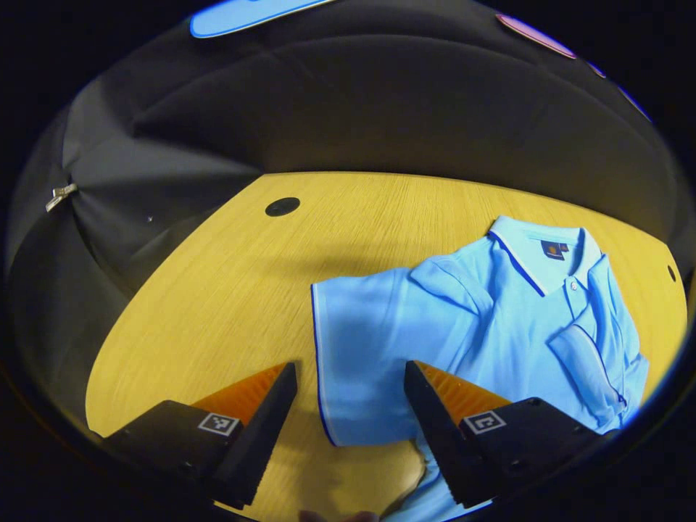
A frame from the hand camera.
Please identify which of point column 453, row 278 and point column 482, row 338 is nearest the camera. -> point column 482, row 338
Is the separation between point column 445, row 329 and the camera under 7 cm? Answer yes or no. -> no
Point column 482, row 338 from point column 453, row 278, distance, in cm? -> 6.6 cm
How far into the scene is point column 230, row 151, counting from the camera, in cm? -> 34.1 cm
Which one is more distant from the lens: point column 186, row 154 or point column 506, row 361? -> point column 186, row 154
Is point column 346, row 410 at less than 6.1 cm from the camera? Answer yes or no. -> no
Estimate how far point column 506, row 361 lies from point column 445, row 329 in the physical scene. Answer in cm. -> 6.0 cm
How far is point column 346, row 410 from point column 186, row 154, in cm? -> 51.2 cm
